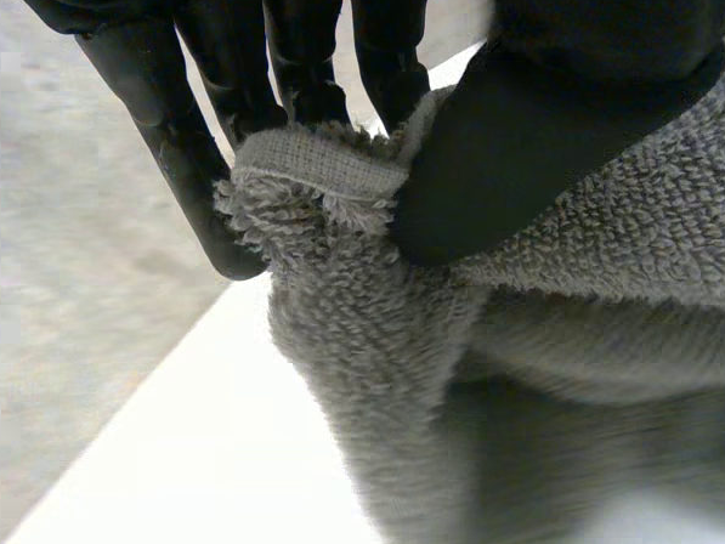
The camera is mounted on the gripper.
1. Is distance camera to pixel 56,185 smaller than 100cm? Answer yes or no.
yes
2. What's the range from the camera to pixel 39,284?
60.2cm
3. nearer the camera? pixel 226,347 or pixel 176,514
pixel 176,514
4. Looking at this photo, what's the depth of pixel 96,287?
63.7cm
5. How far away from the viewer does pixel 163,406 sit?
58.2cm
6. I want to know how far pixel 120,164 is from the camera.
66.3cm
7. Straight-line distance, pixel 120,164 to pixel 176,514?
46.7cm
